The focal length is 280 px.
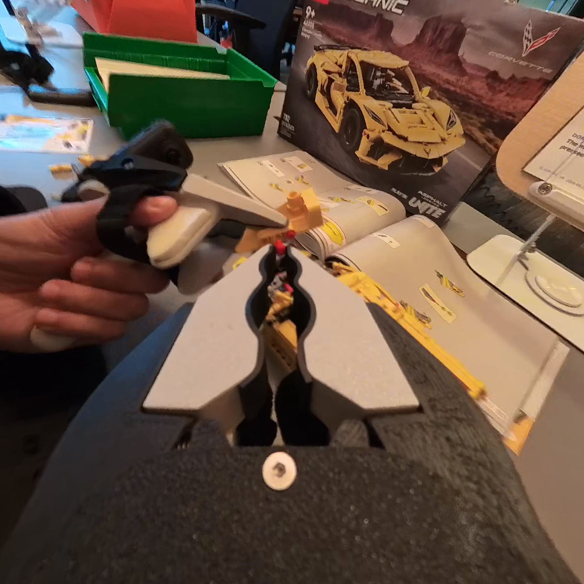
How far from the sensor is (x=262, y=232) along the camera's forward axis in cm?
16.2

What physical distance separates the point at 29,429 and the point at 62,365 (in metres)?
0.044

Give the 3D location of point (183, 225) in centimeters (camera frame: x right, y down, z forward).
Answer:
(-6.1, -3.8, 15.4)

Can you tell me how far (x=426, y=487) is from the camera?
50 millimetres

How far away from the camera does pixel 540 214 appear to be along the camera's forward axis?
2243mm

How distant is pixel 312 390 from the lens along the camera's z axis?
7.2 centimetres

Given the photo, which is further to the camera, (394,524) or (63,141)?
(63,141)

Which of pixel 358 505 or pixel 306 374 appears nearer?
pixel 358 505

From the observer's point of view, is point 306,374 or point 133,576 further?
point 306,374

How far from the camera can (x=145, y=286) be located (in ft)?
0.589

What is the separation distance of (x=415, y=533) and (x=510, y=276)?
492mm

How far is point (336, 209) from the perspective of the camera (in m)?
0.400

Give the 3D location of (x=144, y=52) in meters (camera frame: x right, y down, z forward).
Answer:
(-0.287, -0.468, 0.511)

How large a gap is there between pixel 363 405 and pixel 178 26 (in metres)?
1.153

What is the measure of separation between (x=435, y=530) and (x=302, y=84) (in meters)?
0.619

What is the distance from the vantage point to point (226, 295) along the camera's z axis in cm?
9.9

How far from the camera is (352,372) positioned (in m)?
0.073

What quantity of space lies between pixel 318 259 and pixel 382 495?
32.0cm

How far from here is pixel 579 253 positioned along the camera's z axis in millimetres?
1956

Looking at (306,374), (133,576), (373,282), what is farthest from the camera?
(373,282)

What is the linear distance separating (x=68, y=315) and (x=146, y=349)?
12.3 centimetres

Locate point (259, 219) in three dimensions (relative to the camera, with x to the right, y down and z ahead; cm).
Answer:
(-1.9, -4.3, 15.9)

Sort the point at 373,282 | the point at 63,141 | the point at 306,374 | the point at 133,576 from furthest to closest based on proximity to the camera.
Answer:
the point at 63,141 > the point at 373,282 > the point at 306,374 > the point at 133,576
